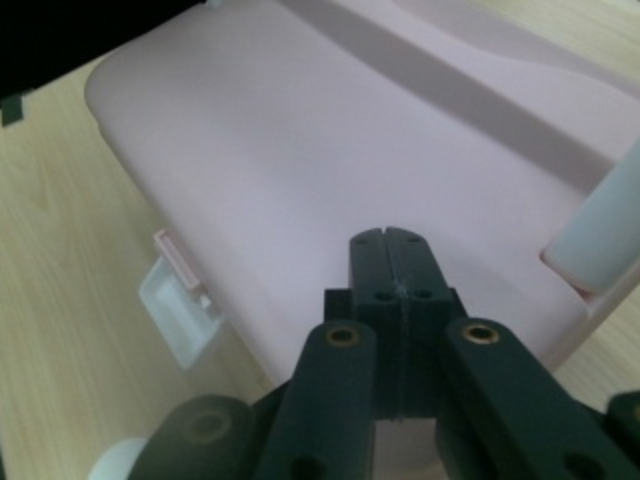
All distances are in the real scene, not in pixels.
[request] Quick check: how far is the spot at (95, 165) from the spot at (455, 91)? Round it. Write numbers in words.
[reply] Fourteen inches
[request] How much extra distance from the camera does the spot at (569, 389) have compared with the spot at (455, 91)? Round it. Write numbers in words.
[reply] Four inches
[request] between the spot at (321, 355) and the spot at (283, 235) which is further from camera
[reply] The spot at (283, 235)
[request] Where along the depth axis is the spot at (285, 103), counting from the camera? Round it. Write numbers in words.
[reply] Six inches
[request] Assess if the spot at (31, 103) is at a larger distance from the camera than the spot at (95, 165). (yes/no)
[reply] Yes
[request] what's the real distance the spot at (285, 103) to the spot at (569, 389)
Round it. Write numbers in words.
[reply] Eight inches
